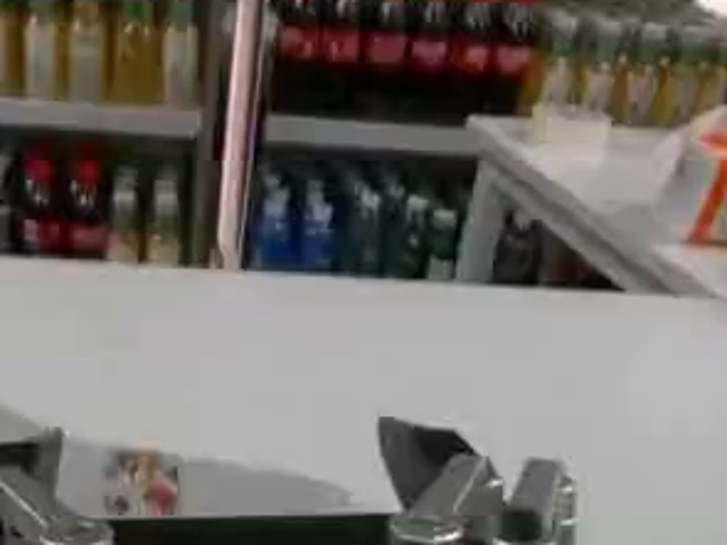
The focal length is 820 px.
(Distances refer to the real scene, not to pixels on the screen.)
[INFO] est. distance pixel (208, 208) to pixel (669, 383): 88.4 centimeters.
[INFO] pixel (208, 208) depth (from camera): 130.4 centimeters.
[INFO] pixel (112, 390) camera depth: 42.6 centimeters.
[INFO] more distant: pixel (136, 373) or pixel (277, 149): Pixel (277, 149).
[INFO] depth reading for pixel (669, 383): 55.9 centimeters.
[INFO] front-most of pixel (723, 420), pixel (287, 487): Pixel (287, 487).
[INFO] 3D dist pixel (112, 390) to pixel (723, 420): 36.0 centimeters.
